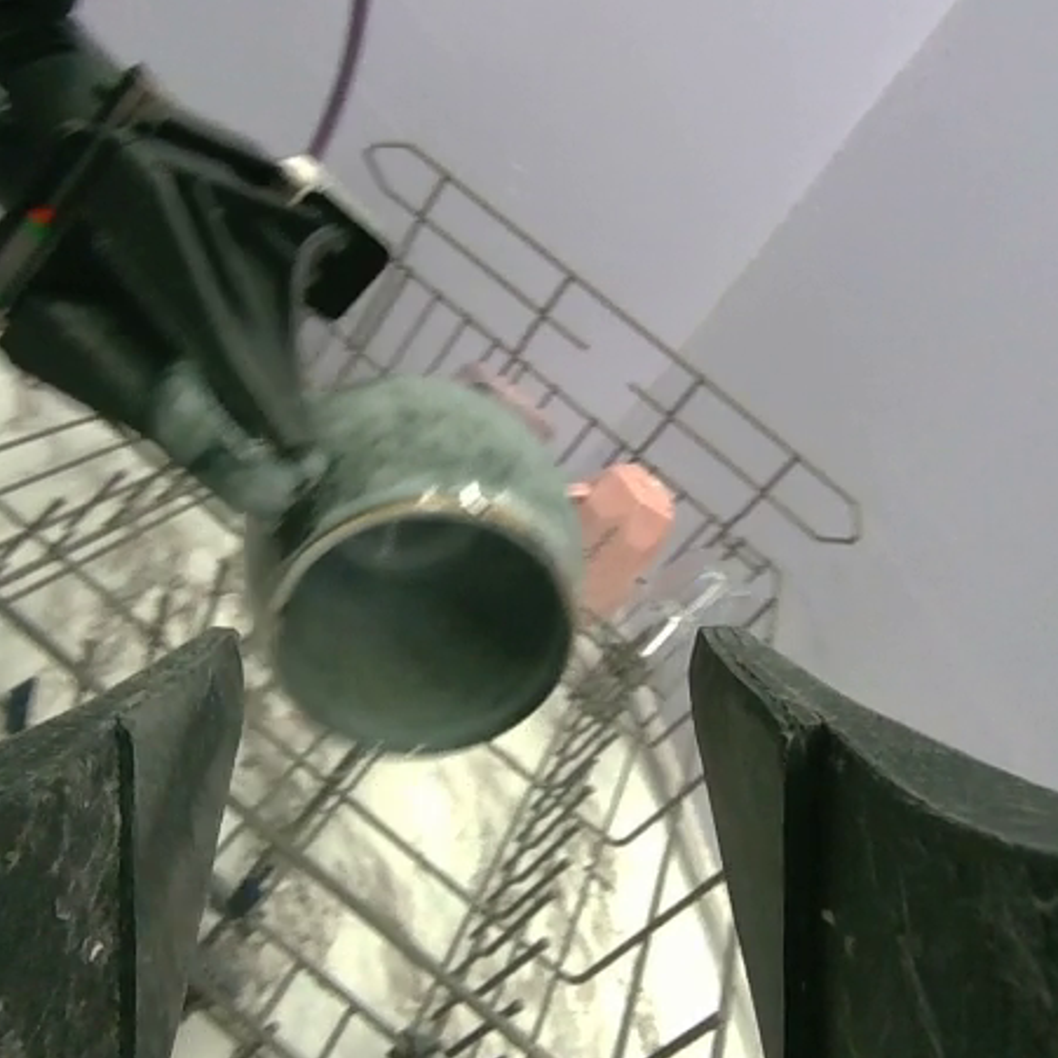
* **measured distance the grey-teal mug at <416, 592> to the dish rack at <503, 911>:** 32.0 cm
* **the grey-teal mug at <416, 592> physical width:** 8.3 cm
